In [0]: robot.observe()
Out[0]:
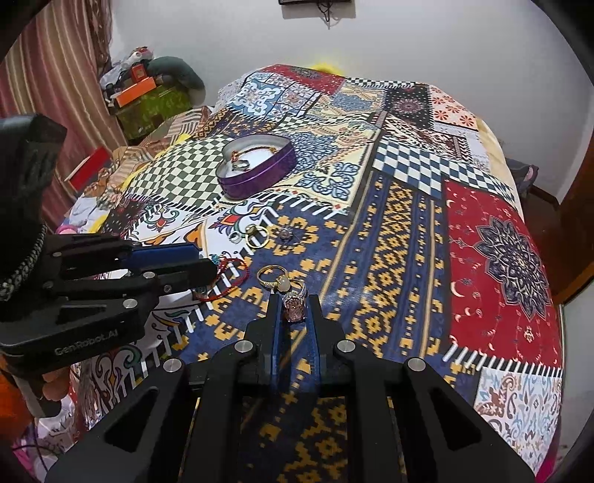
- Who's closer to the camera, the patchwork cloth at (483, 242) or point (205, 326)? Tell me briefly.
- Should be point (205, 326).
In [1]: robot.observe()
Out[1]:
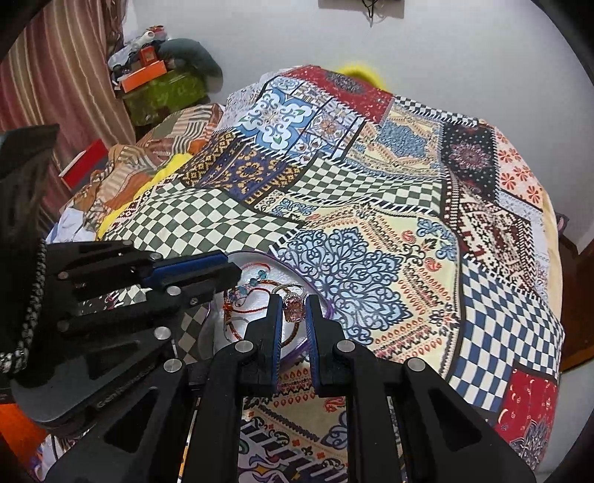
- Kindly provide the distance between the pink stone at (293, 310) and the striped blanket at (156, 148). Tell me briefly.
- Around 904mm.
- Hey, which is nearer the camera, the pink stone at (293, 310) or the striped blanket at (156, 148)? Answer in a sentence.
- That would be the pink stone.
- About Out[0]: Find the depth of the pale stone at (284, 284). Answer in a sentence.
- It's 136mm away.
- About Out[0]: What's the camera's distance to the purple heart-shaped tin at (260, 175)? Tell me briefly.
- Roughly 247mm.
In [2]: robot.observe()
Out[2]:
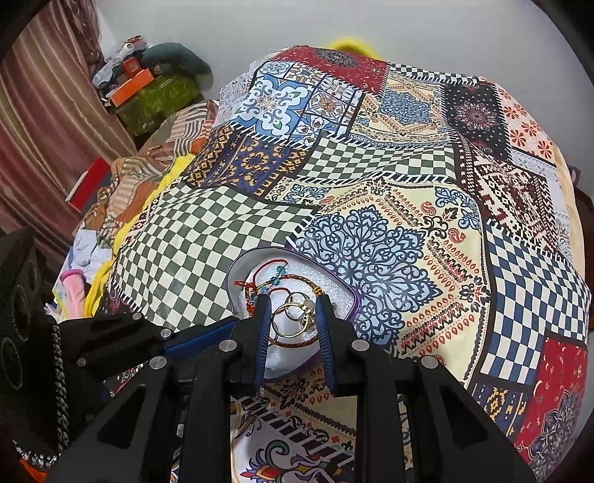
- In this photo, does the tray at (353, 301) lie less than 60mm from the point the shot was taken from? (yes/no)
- no
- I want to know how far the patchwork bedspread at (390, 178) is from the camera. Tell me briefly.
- 219mm or so.
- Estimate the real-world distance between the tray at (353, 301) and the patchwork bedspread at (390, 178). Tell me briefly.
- Approximately 150mm.
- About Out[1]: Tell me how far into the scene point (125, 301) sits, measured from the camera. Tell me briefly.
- Depth: 196mm.
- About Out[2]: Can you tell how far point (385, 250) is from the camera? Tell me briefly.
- 174mm.
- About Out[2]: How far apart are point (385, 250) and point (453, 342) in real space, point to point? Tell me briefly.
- 91mm
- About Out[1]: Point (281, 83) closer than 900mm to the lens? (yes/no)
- yes
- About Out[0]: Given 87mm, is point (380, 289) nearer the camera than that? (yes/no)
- no
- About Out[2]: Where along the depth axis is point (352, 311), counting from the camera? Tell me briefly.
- Maybe 135mm.
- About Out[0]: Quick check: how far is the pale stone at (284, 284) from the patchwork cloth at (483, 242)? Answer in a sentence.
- It comes to 188mm.
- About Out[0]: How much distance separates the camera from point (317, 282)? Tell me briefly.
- Looks like 141mm.
